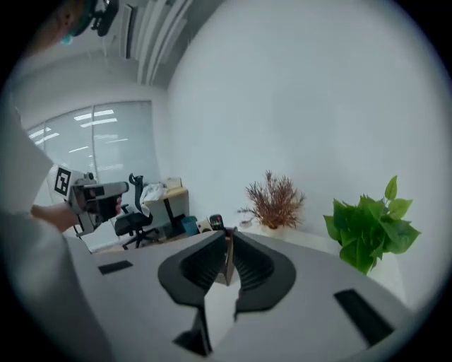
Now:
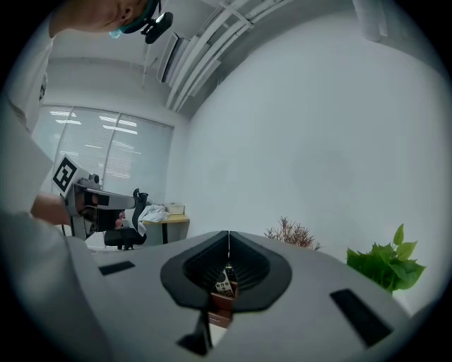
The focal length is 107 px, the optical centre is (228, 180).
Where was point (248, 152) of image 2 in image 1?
[228, 109]
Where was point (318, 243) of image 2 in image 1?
[303, 193]
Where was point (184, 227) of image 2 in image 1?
[185, 198]
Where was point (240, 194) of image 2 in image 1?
[226, 154]
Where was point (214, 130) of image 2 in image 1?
[191, 93]
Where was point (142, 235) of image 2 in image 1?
[147, 215]
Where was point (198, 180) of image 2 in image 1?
[186, 149]
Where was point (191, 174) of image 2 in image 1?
[178, 145]
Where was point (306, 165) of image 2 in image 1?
[287, 114]
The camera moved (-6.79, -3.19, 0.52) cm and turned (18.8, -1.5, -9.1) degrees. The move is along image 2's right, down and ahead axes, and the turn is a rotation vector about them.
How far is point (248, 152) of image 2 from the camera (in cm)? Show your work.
Match in image 1: (228, 109)
Lens distortion: too large to triangulate
Estimated depth ≈ 68.9 cm
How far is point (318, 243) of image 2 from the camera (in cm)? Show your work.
Match in image 1: (303, 193)
Lens distortion: too large to triangulate
Estimated depth ≈ 31.5 cm
